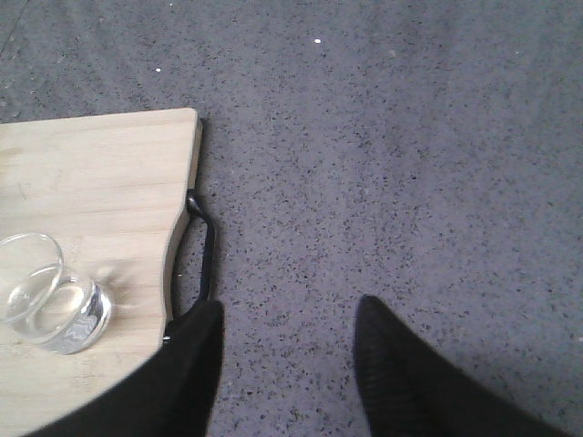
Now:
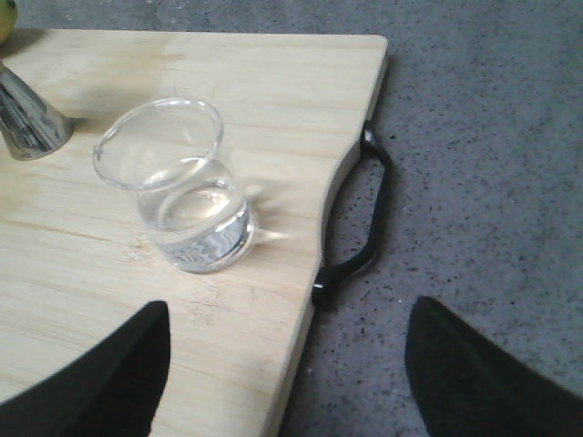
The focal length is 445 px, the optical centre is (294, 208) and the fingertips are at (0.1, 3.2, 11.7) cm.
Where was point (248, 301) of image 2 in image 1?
[116, 365]
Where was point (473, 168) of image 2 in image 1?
[271, 212]
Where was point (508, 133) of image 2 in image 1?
[294, 178]
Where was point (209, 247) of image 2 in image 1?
[76, 334]
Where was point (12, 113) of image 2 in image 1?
out of view
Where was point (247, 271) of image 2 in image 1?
[110, 342]
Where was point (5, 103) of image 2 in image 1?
out of view
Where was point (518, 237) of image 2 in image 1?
[303, 261]
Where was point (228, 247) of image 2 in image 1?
[92, 326]
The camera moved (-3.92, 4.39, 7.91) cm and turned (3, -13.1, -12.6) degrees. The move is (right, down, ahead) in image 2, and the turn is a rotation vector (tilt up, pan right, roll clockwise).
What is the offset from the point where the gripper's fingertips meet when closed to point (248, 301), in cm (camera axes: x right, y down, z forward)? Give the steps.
In image 1: (116, 365)
Lens distortion: small
With the camera's turn undone = (116, 365) rotated by (-3, 13.1, 12.6) degrees = (193, 350)
Parallax in x = 193 - 248 = -55 px
Pixels from centre = 193 - 294 = -101 px
Depth = (focal length × move right - pixels from centre × move ahead) / parallax = (445 × (-3.92) - (-101) × 7.91) / (-55) = (-1744.4 - (-798.91)) / (-55) = -945.49 / (-55) = 17.2 cm
Right of the camera = (x - centre x) × depth / focal length = (248 - 294) × 17.2 / 445 = -1.8 cm
Down from the camera = (y - centre y) × depth / focal length = (301 - 208) × 17.2 / 445 = 3.6 cm
Offset = (right, down, depth) - fingertips = (-1.8, 3.6, 17.2) - (0.1, 3.2, 11.7) = (-1.9, 0.4, 5.5) cm
Would closing now pinch that exact spot? no
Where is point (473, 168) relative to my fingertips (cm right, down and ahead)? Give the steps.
In image 1: (271, 212)
Lens distortion: small
With the camera's turn undone = (271, 212) rotated by (-3, 13.1, 12.6) degrees = (370, 242)
Parallax in x = 370 - 473 = -103 px
Pixels from centre = 370 - 294 = 76 px
Depth = (focal length × move right - pixels from centre × move ahead) / parallax = (445 × (-3.92) - 76 × 7.91) / (-103) = (-1744.4 - 601.16) / (-103) = -2345.56 / (-103) = 22.8 cm
Right of the camera = (x - centre x) × depth / focal length = (473 - 294) × 22.8 / 445 = 9.2 cm
Down from the camera = (y - centre y) × depth / focal length = (168 - 208) × 22.8 / 445 = -2.0 cm
Offset = (right, down, depth) - fingertips = (9.2, -2.0, 22.8) - (0.1, 3.2, 11.7) = (9.1, -5.2, 11.1) cm
Would closing now pinch that exact spot? no
